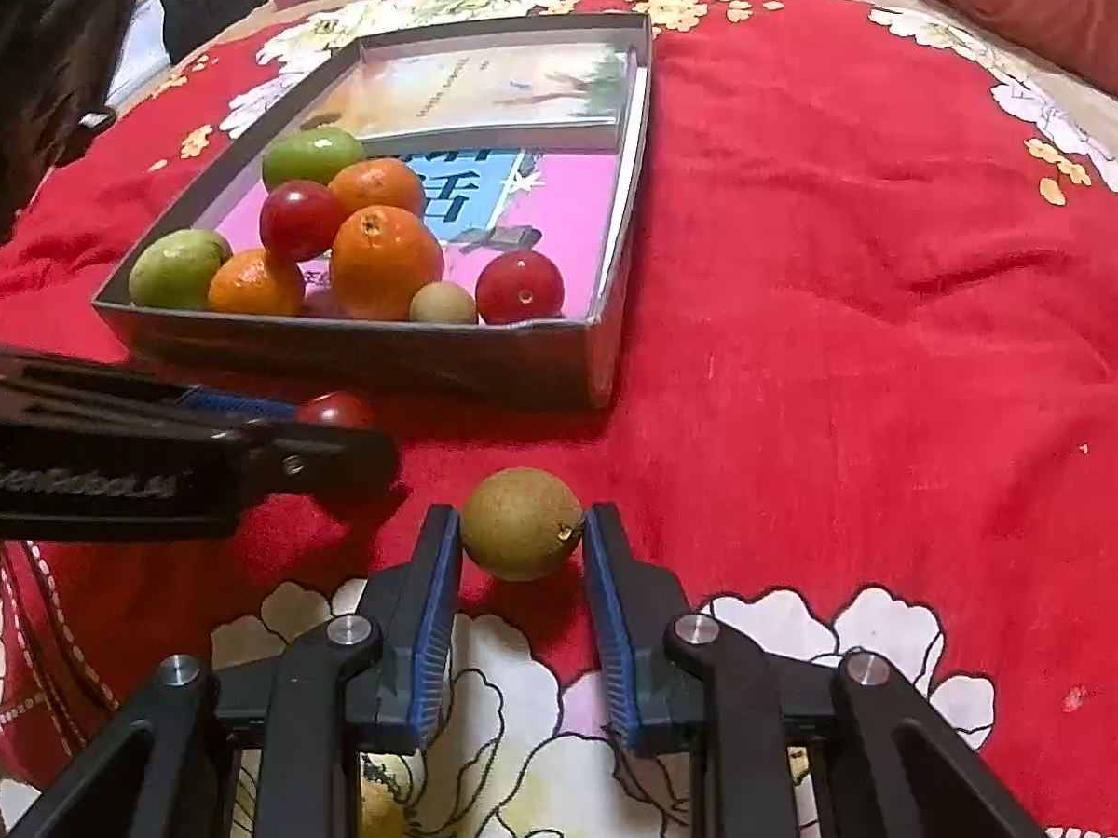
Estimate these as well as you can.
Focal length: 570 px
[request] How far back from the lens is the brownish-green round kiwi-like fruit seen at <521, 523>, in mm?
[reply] 110 mm.
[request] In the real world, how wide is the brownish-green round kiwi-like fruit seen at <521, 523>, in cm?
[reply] Roughly 2.4 cm.
